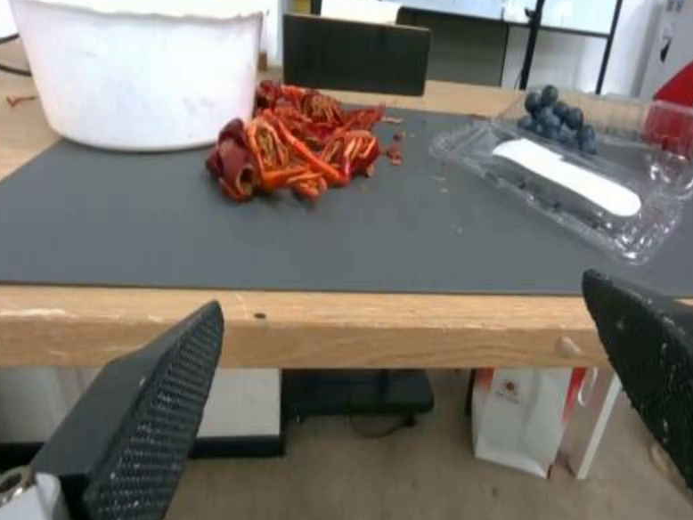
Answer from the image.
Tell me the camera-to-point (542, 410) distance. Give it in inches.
42.7
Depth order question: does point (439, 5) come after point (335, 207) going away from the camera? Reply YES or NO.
YES
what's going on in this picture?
two dark gripper fingers are in front of a wooden table with a grey mat, holding a white tub, a pile of dried red peppers or similar red pieces, and a clear plastic container with dark round fruit.
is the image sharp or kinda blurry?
a bit soft and blurry
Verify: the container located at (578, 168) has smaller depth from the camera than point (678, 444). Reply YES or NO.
NO
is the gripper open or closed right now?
the gripper is open, with its two fingers spread wide apart.
